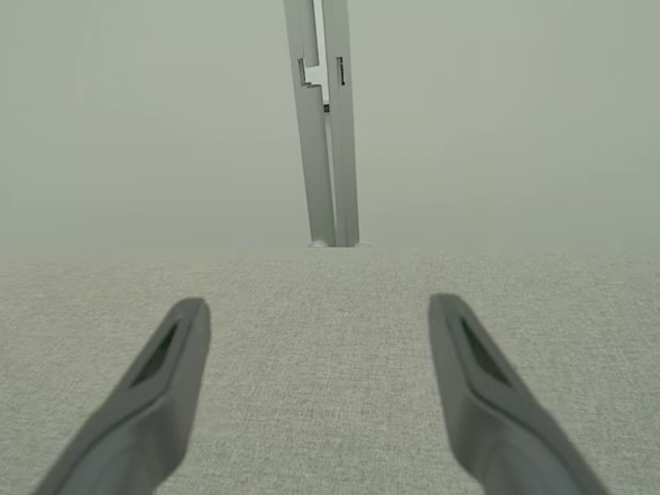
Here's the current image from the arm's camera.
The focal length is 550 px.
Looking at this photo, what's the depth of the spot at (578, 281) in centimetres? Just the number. 42.3
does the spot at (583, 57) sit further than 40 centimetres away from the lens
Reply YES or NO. YES
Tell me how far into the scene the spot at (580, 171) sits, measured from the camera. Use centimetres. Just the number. 73.9
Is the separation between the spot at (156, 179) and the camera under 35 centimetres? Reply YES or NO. NO
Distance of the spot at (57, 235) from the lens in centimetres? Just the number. 94.6
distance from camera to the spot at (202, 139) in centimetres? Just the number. 82.6
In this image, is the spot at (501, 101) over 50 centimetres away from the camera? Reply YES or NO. YES
